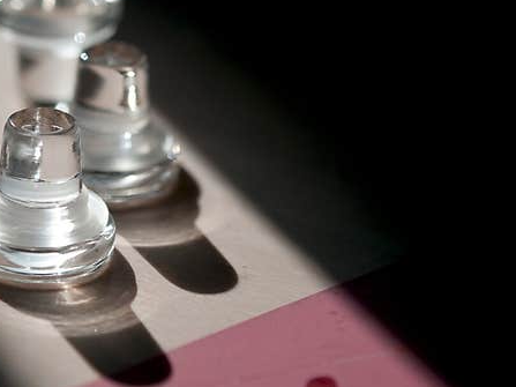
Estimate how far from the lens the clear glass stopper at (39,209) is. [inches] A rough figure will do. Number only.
15
